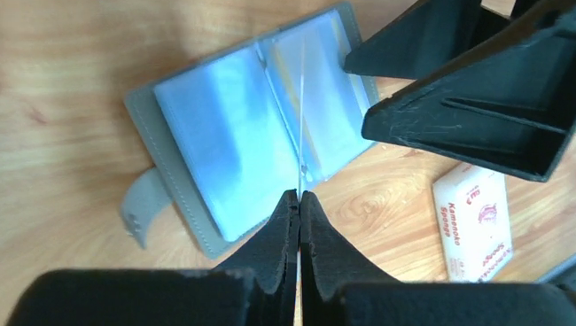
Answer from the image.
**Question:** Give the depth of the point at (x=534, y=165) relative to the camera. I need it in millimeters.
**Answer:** 160

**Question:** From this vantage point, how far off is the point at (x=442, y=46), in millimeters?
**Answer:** 237

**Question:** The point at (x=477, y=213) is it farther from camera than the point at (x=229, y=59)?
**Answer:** Yep

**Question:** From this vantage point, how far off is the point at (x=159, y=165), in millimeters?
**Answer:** 200

